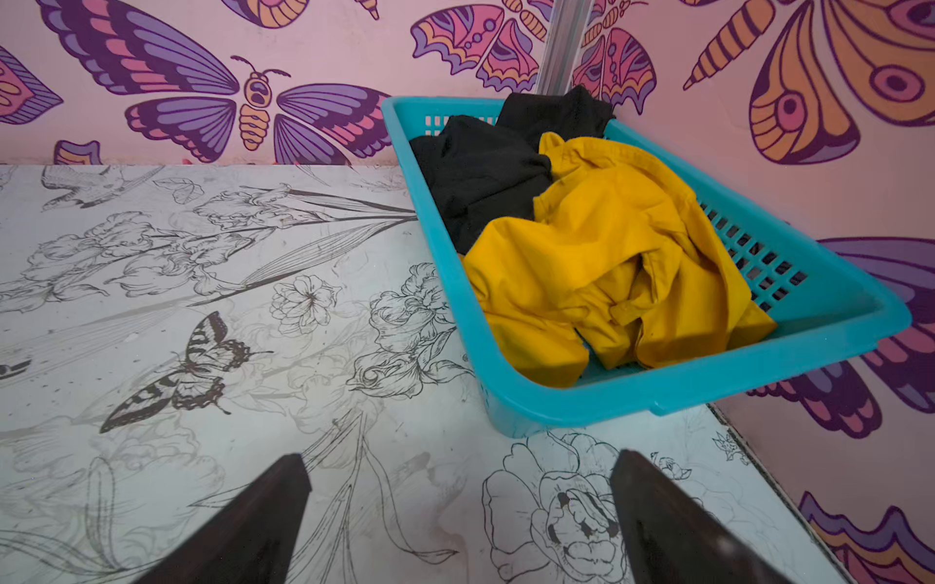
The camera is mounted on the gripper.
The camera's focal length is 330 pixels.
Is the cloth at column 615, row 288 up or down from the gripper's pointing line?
In the end effector's frame, the vertical direction toward the cloth at column 615, row 288 is down.

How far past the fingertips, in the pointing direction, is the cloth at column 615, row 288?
The remaining forward travel before the fingers are even with the cloth at column 615, row 288 is 6.3 in.

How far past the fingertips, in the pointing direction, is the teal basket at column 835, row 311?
The remaining forward travel before the fingers are even with the teal basket at column 835, row 311 is 4.6 in.

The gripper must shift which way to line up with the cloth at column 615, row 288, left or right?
The cloth at column 615, row 288 is positioned to the gripper's right.

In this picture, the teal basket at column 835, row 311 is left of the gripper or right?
The side of the gripper that the teal basket at column 835, row 311 is on is the right.

